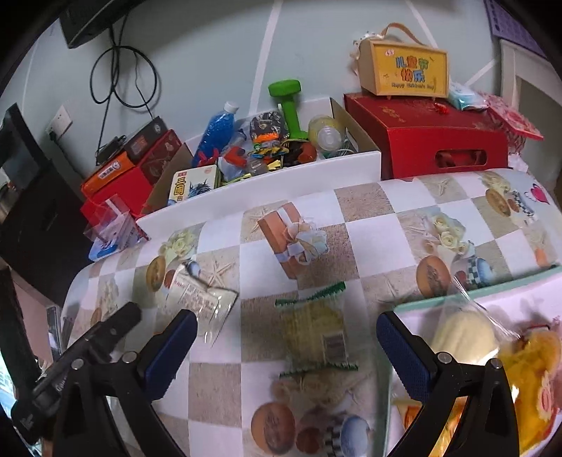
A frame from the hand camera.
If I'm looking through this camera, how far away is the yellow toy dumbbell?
I'd need a view that shows the yellow toy dumbbell, and this one doesn't.
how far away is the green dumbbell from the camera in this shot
The green dumbbell sits 410 millimetres from the camera.
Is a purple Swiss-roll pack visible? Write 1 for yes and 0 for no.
0
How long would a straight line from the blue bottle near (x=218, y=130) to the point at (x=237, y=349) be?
The point at (x=237, y=349) lies at a distance from the blue bottle near (x=218, y=130) of about 445 millimetres.
